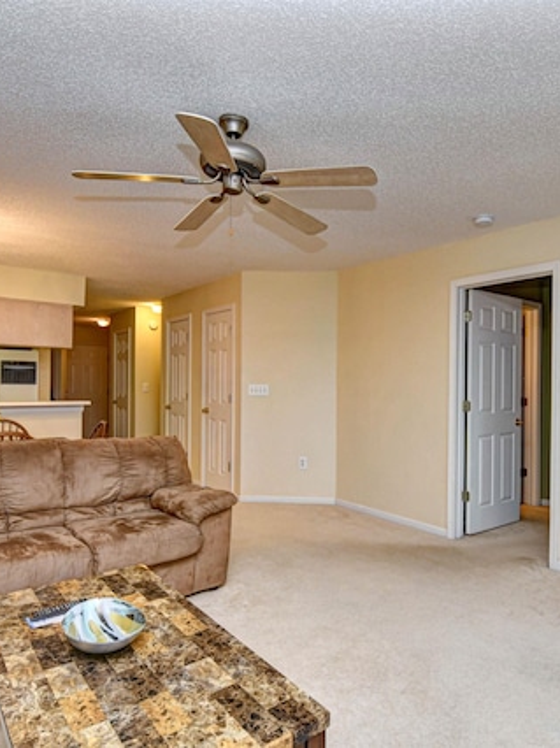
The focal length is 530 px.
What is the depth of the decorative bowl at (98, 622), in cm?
163.0
